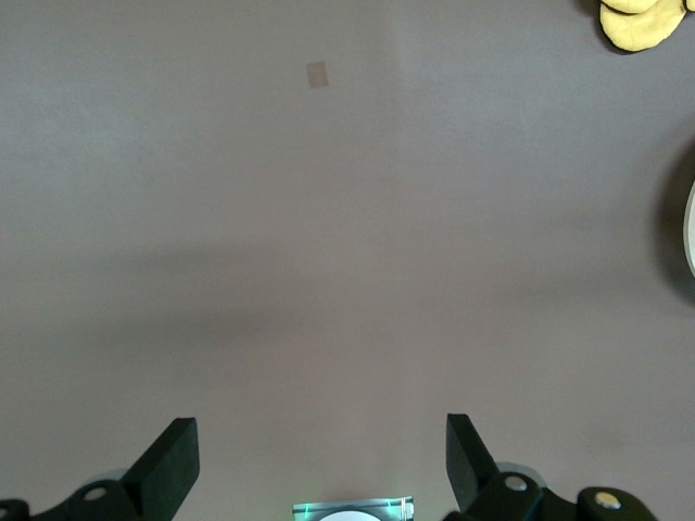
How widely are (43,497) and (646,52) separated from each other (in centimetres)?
108.0

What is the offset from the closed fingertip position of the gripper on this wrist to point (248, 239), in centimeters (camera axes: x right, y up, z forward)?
(-12.9, 9.8, 40.8)

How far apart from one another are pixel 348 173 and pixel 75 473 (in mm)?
627

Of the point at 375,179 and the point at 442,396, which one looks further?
the point at 442,396

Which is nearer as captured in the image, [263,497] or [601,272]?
[601,272]

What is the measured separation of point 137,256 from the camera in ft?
1.885

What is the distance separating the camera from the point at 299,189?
55.7cm

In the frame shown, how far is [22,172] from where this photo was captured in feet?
1.787

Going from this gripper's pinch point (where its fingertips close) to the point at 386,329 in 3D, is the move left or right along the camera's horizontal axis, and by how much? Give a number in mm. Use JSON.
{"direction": "right", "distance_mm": 61}

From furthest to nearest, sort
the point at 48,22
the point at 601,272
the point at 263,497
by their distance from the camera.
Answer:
the point at 263,497 > the point at 601,272 > the point at 48,22

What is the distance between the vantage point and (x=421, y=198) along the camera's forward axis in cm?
56.4

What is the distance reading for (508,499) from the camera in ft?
0.320

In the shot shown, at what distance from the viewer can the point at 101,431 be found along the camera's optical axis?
2.088 ft

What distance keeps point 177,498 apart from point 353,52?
519 millimetres

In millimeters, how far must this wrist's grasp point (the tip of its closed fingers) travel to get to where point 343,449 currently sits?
541

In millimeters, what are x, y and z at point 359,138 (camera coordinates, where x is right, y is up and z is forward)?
(12, 164, 544)

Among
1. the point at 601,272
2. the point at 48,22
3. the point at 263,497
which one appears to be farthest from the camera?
the point at 263,497

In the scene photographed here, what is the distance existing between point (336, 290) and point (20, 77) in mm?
479

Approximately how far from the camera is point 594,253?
589 millimetres

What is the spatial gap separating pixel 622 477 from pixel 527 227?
0.454 meters

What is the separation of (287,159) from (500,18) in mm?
317

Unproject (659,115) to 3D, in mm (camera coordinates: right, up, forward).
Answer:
(407, 197, 549)

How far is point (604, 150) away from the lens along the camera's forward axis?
1.829 ft

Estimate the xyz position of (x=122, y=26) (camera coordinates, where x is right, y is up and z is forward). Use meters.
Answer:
(-0.279, 0.291, 0.508)

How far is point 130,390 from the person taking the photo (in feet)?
2.040

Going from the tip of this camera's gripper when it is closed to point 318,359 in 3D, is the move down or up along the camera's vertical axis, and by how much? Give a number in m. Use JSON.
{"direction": "down", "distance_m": 0.076}

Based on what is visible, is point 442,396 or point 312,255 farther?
point 442,396
